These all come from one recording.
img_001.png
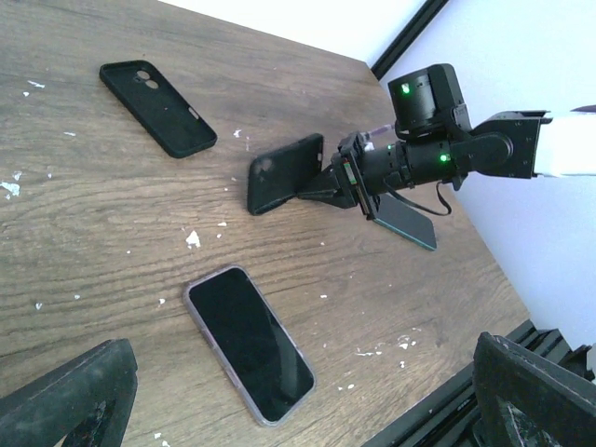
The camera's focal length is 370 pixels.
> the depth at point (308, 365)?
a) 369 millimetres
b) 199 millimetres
a)
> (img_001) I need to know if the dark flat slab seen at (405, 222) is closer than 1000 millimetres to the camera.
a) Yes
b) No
a)
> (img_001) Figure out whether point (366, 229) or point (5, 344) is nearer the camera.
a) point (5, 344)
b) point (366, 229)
a)
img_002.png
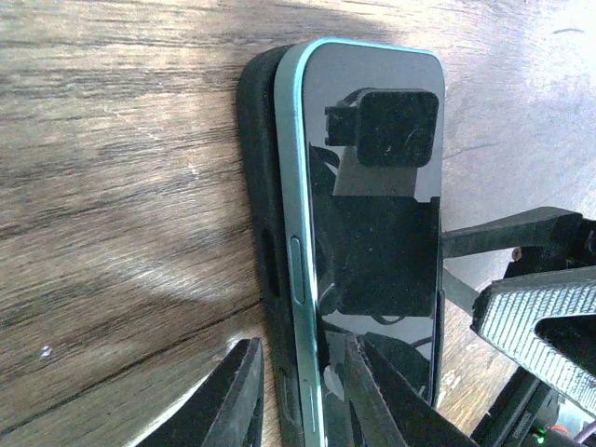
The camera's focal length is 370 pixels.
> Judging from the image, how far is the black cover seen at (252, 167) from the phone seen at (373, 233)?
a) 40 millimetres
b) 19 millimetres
a)
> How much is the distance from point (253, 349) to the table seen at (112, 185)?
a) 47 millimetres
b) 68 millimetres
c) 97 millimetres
a)
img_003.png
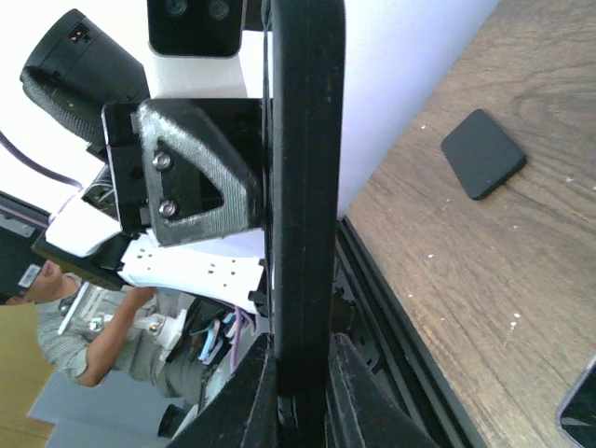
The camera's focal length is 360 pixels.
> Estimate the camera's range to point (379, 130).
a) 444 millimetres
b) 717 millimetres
b)
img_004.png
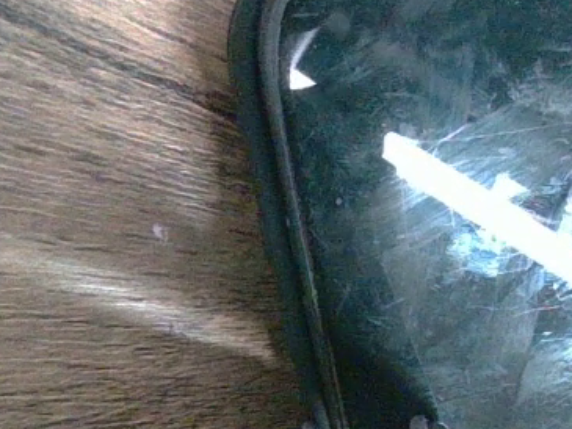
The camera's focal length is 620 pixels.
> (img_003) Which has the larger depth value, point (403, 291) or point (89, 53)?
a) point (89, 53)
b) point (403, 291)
b)
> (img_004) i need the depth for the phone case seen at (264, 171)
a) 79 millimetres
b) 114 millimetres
a)
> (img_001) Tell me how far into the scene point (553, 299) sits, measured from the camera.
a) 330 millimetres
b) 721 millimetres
b)
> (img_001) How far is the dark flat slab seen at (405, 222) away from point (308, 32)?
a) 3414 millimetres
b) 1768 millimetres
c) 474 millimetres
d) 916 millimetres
c)
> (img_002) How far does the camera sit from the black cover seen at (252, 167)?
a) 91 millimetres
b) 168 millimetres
a)
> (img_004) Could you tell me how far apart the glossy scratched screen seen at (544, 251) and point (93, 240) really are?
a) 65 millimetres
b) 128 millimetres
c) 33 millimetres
a)
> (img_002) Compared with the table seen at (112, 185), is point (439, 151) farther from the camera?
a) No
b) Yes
b)
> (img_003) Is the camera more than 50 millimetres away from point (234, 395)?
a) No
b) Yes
b)
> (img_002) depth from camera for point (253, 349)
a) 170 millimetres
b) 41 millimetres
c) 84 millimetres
c)
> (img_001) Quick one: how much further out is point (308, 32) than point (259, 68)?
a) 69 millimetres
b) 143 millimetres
b)
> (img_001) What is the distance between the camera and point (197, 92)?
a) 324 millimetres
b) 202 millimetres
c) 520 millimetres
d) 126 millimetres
c)
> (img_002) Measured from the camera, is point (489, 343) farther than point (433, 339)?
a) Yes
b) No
b)
